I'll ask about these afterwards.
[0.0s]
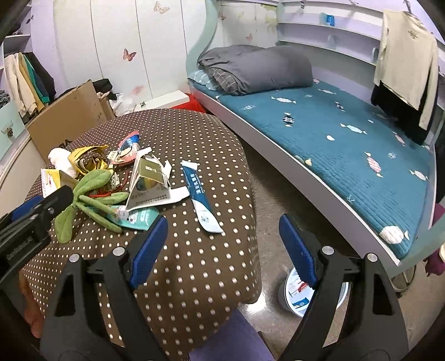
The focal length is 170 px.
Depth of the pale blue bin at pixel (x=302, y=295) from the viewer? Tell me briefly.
It's about 57.8 centimetres away.

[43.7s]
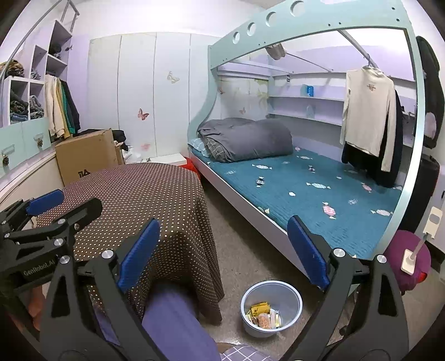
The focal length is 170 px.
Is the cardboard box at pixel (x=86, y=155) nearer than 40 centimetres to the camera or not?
no

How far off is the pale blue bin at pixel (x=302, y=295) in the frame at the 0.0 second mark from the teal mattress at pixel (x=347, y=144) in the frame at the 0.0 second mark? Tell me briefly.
73.8 centimetres

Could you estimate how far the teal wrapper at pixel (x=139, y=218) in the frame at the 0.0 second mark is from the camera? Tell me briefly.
About 16.1 centimetres from the camera.

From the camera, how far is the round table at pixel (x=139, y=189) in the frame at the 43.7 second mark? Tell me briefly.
It's 47.4 centimetres away.

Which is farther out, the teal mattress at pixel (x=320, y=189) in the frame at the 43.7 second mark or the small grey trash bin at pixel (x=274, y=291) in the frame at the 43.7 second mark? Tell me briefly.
That's the teal mattress.

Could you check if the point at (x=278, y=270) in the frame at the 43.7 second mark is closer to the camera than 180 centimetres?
yes

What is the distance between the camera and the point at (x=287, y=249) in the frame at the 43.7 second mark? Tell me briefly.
That's 69.1 centimetres.

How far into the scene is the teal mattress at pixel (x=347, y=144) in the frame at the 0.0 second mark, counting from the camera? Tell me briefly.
Around 65.3 centimetres.

